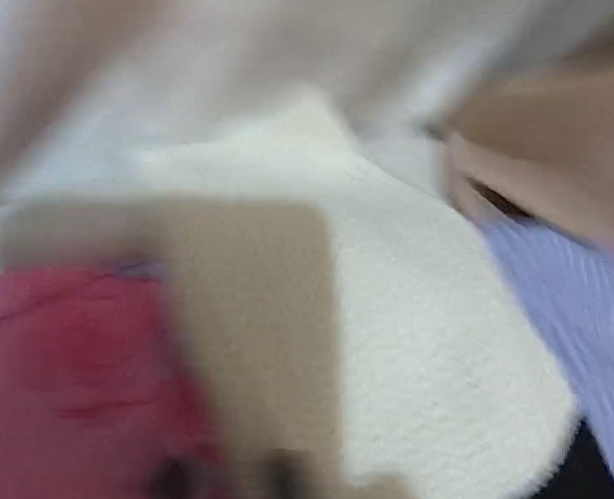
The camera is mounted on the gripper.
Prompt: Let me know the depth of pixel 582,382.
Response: 16.7 centimetres

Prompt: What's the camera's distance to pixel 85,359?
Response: 10.8 centimetres

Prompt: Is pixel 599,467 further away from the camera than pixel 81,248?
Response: yes

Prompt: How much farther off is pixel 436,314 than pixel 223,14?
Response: 2.7 centimetres

